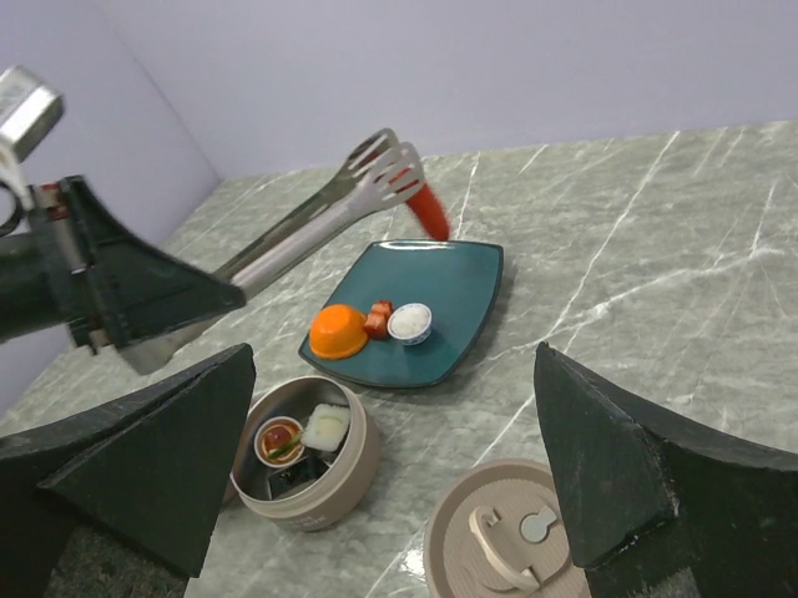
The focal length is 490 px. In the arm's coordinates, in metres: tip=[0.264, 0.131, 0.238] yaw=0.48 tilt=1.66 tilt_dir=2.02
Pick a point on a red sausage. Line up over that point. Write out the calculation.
Red sausage: pixel (430, 209)
Spot straight below the gripper: (538, 569)
Error right in the picture ≈ -0.030 m
Error up in the picture ≈ 0.271 m
Picture right, in the arm's axes = (cos(yaw), sin(yaw)) = (cos(0.48), sin(0.48)) = (0.887, 0.462)
Picture up, in the arm's axes = (-sin(yaw), cos(yaw)) = (-0.462, 0.887)
Move = error right × picture right + error up × picture up = -0.030 × (0.887, 0.462) + 0.271 × (-0.462, 0.887) = (-0.152, 0.227) m
New position = tip + move = (0.264, 0.131) + (-0.152, 0.227) = (0.112, 0.358) m
Distance to move = √((-0.152)² + 0.227²) = 0.273 m
Already lined up (within 0.02 m)? 0.273 ≥ 0.02, so no
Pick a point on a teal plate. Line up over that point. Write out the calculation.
Teal plate: pixel (468, 293)
Spot straight below the gripper: (538, 569)
Error right in the picture ≈ -0.025 m
Error up in the picture ≈ 0.246 m
Picture right, in the arm's axes = (cos(yaw), sin(yaw)) = (cos(0.48), sin(0.48)) = (0.887, 0.462)
Picture up, in the arm's axes = (-sin(yaw), cos(yaw)) = (-0.462, 0.887)
Move = error right × picture right + error up × picture up = -0.025 × (0.887, 0.462) + 0.246 × (-0.462, 0.887) = (-0.136, 0.207) m
New position = tip + move = (0.264, 0.131) + (-0.136, 0.207) = (0.128, 0.338) m
Distance to move = √((-0.136)² + 0.207²) = 0.248 m
Already lined up (within 0.02 m)? 0.248 ≥ 0.02, so no
